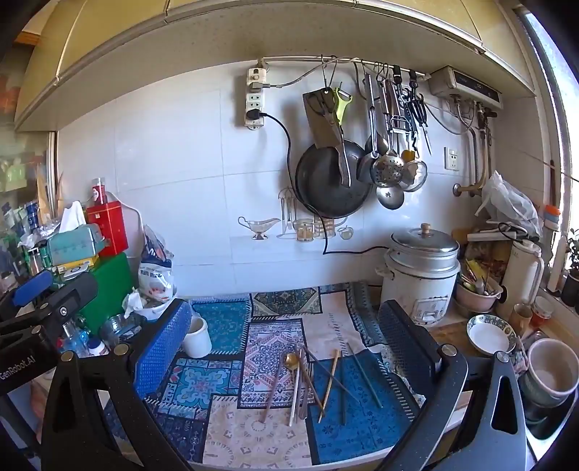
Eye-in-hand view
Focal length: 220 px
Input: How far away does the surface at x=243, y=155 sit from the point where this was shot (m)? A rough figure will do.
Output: 0.64
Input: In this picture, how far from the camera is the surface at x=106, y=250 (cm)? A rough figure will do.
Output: 62
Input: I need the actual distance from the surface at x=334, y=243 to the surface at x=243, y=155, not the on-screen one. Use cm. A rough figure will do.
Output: 41
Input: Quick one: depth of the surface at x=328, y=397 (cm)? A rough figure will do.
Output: 40
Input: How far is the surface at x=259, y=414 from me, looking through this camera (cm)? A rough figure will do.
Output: 37
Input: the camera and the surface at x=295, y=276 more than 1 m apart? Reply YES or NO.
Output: NO
